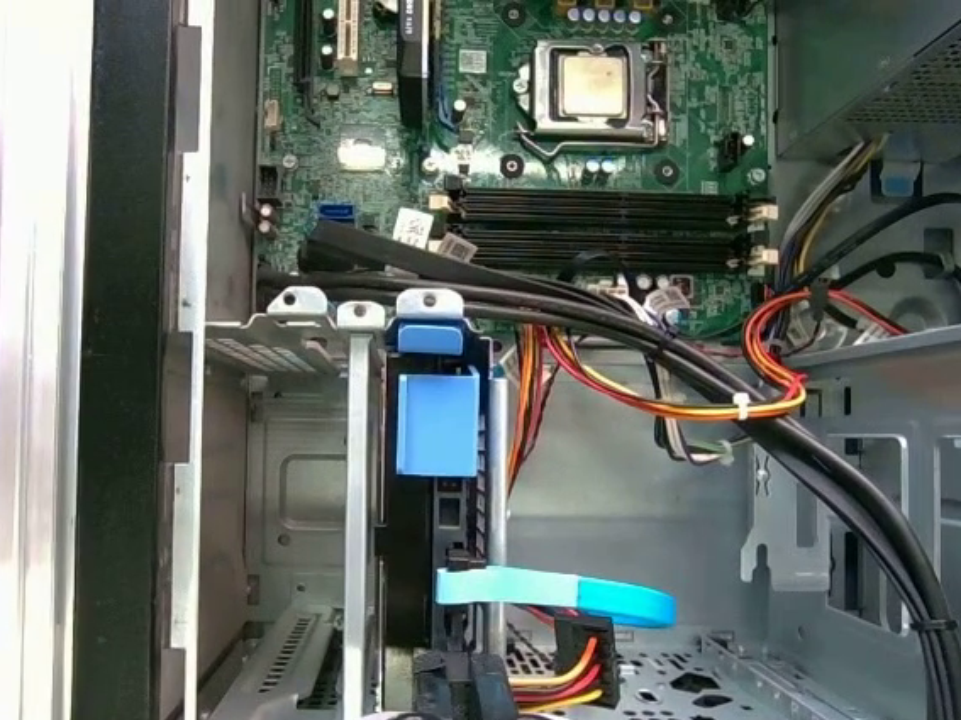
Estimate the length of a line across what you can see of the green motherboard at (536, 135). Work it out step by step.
True span ~ 24.4 cm
Opposite edges: (260, 135), (766, 135)
Span in pixels = 766 - 260 = 506 px
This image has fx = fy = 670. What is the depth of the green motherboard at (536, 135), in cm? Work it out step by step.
Depth = focal length * true span / span in pixels = 670 * 24.4 / 506 = 32.3 cm
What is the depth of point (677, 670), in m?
0.29
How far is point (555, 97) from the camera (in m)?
0.32
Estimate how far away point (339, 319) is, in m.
0.17
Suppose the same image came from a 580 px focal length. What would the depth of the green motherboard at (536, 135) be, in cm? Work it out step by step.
Depth = focal length * true span / span in pixels = 580 * 24.4 / 506 = 28.0 cm
